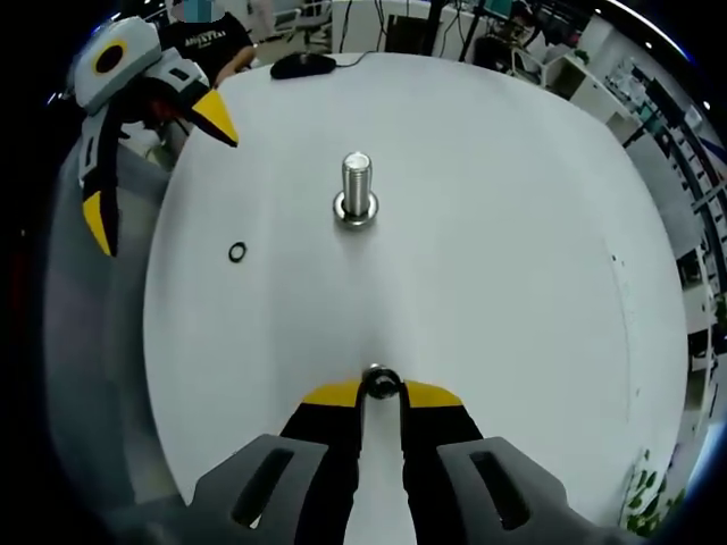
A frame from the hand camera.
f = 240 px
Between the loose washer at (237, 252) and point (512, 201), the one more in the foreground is the loose washer at (237, 252).
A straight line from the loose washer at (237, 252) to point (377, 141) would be 7.0 inches long.
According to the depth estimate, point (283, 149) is 8.6 inches from the camera.
